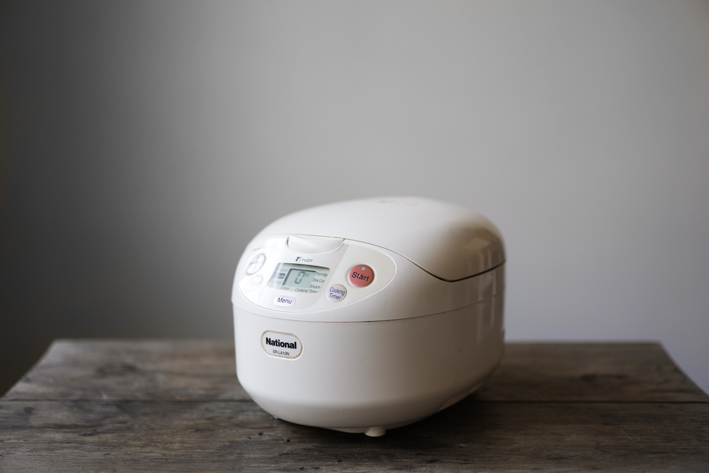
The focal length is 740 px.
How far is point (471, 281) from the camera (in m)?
0.82
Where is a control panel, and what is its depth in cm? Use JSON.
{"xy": [311, 273], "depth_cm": 80.5}
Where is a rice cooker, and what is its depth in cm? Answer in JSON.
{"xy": [368, 312], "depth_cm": 76.9}
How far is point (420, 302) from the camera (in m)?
0.78
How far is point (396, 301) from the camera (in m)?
0.77
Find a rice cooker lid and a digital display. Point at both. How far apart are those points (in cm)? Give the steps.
Rice cooker lid: at (405, 231), depth: about 81.7 cm
Digital display: at (298, 277), depth: about 80.9 cm
Gap in the image plane: about 12.9 cm
Depth gap = 81.7 - 80.9 = 0.8 cm
Distance = sqrt(gap in the image plane^2 + depth gap^2) = sqrt(12.9^2 + 0.8^2) = 12.9 cm
